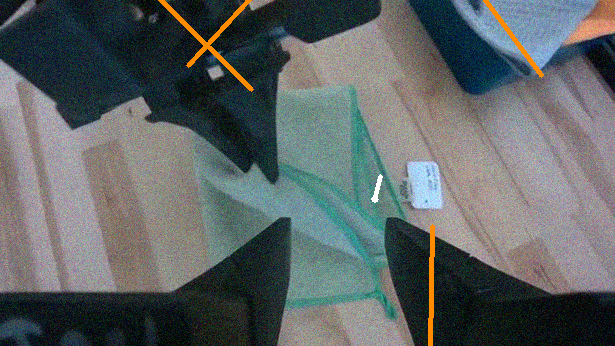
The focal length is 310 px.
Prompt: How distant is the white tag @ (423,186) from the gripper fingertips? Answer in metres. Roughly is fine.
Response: Approximately 0.24 m

